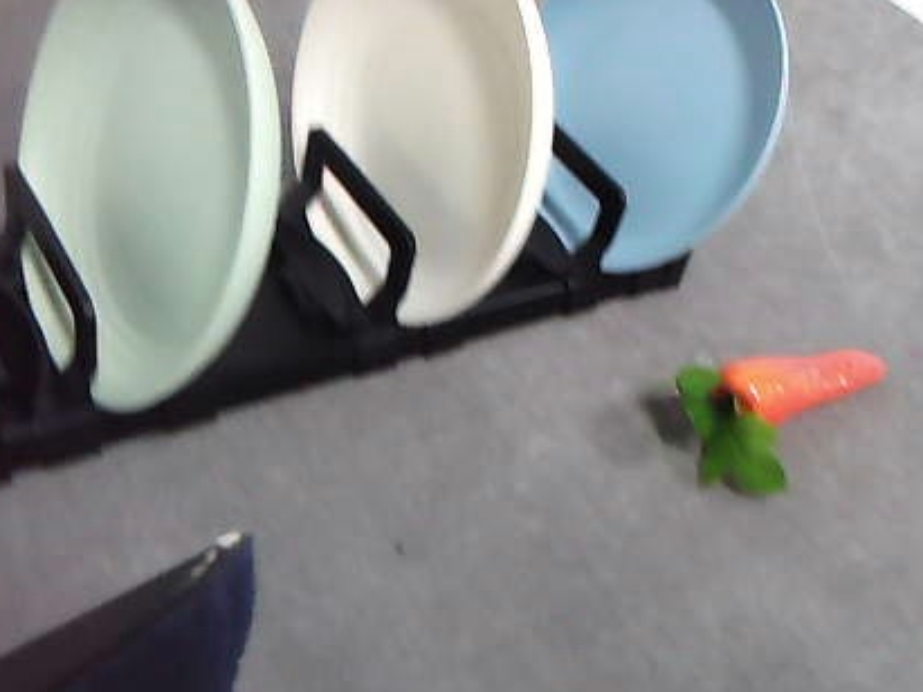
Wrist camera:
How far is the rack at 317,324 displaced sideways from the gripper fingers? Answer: 14.8 centimeters left.
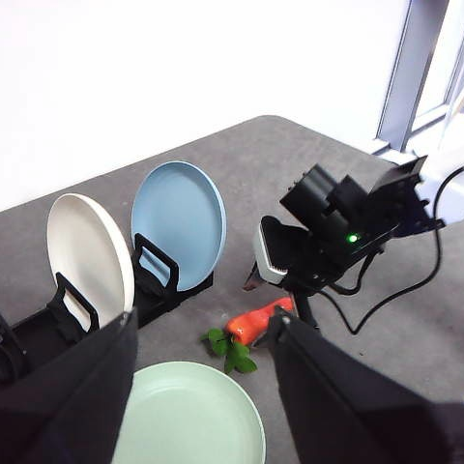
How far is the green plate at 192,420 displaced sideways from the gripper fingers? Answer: 1.4 centimeters left.
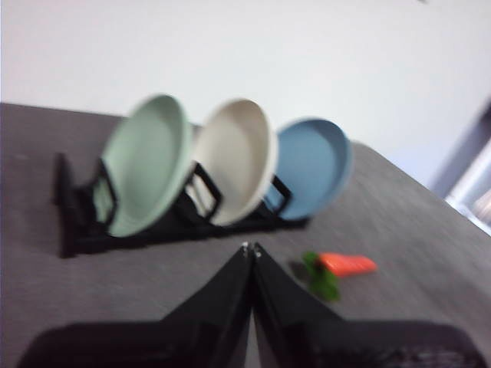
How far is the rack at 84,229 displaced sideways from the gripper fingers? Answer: 21.5 centimeters left.
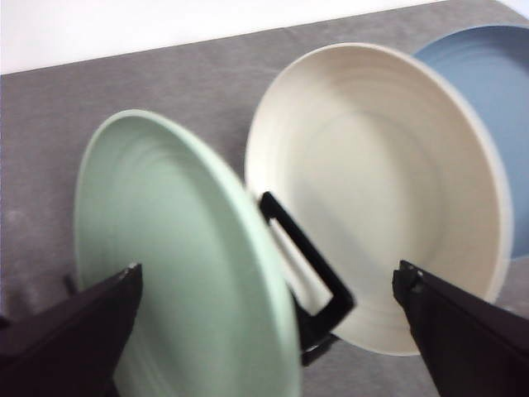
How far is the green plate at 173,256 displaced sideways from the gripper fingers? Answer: 5.6 centimeters left.
